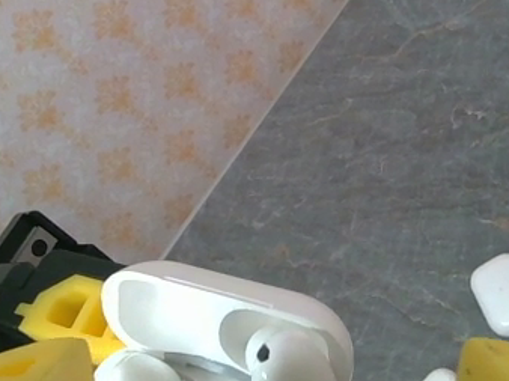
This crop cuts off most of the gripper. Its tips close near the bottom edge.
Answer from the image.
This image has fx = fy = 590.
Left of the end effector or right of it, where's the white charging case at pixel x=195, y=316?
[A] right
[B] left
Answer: B
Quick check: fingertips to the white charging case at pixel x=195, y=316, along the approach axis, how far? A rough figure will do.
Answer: 0.03 m.
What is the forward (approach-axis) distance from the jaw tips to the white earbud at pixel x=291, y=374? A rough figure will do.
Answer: 0.01 m.
